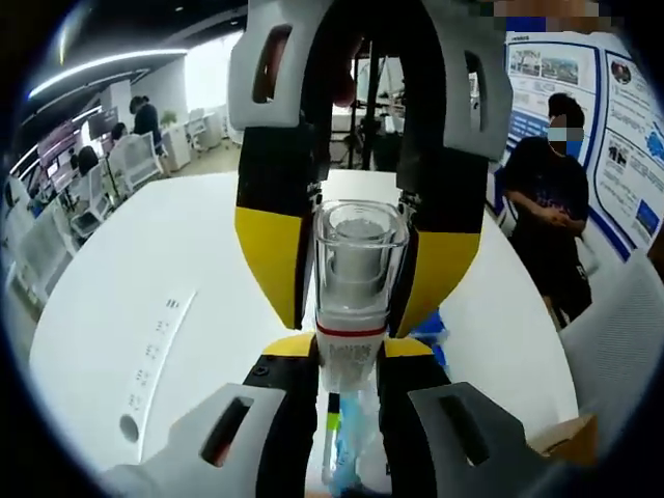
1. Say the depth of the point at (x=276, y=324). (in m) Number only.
0.243
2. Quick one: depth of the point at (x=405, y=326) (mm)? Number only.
72
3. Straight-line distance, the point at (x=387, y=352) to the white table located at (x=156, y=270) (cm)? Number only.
40.8
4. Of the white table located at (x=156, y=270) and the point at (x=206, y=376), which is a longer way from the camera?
white table located at (x=156, y=270)
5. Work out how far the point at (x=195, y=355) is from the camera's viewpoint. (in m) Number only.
0.194
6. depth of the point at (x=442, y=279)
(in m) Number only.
0.062
